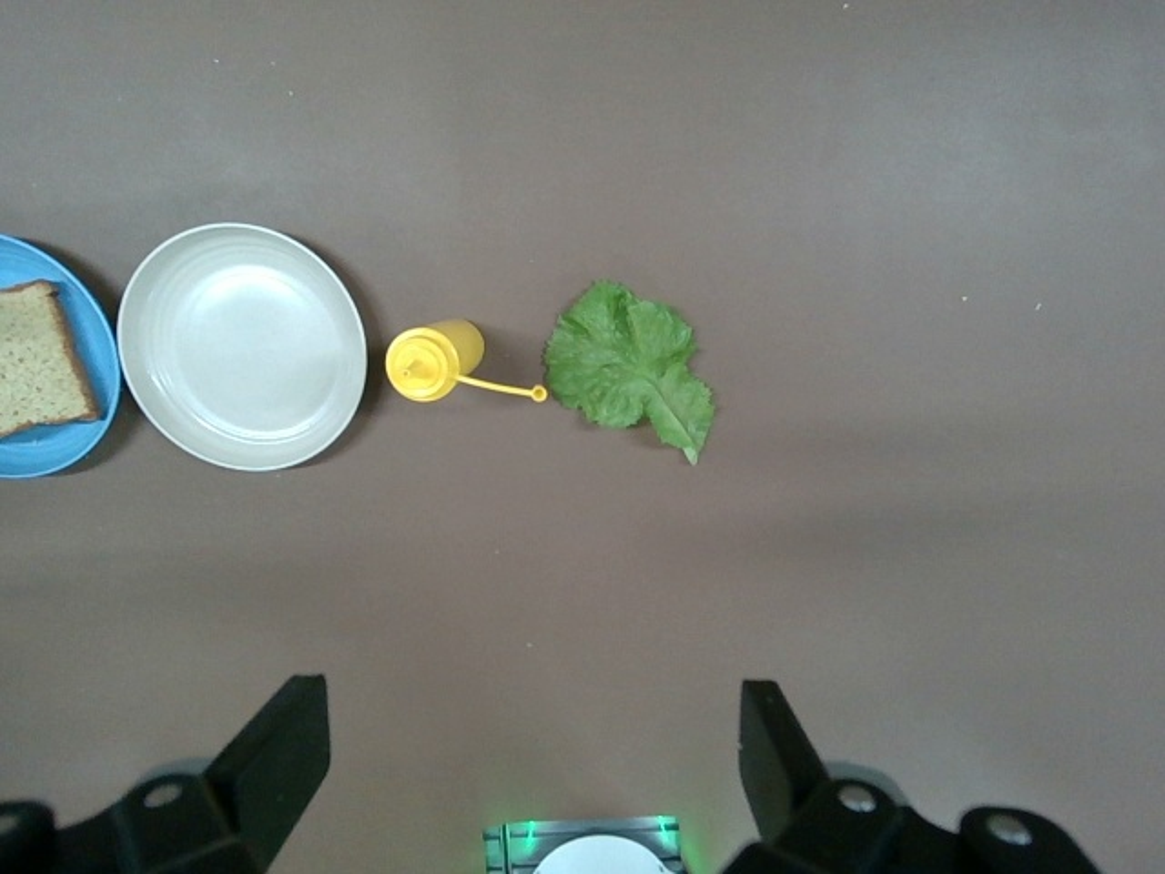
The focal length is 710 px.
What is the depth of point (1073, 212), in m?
0.574
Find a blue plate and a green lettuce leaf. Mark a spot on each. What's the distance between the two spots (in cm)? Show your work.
Blue plate: pixel (42, 450), depth ≈ 57.4 cm
Green lettuce leaf: pixel (621, 350), depth ≈ 58.0 cm
Gap in the image plane ≈ 48.4 cm
Depth gap = 58.0 − 57.4 = 0.6 cm
Distance = √(gap in the image plane² + depth gap²) = √(48.4² + 0.6²) = 48.4 cm
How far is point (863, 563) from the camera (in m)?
0.644
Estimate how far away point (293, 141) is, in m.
0.549
